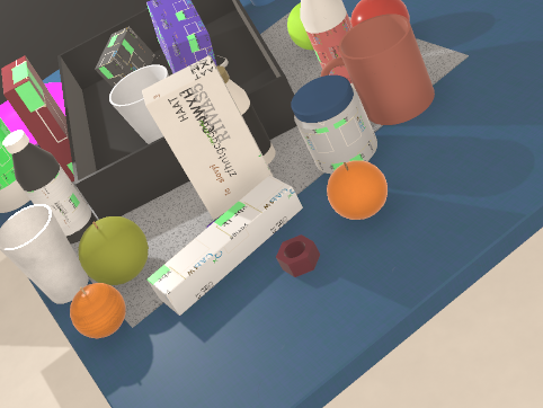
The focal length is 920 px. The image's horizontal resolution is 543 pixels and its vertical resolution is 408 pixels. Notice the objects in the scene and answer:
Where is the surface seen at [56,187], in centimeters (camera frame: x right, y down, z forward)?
(-27.2, -2.1, 115.2)

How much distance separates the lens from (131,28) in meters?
1.434

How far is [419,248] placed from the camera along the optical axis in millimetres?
951

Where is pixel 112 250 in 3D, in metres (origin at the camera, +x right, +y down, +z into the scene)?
(-0.182, 0.054, 1.046)

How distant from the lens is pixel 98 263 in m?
1.049

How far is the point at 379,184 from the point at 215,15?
0.633 meters

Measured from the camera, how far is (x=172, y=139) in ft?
3.419

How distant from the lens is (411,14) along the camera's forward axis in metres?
1.290

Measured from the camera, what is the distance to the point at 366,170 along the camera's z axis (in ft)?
3.232

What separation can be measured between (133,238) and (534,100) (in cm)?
48.0

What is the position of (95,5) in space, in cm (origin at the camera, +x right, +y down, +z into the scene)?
(-32.7, -36.9, 168.5)

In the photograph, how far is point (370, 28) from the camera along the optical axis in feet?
3.695

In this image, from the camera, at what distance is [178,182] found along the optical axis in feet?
3.929

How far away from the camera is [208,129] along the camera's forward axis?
3.433ft
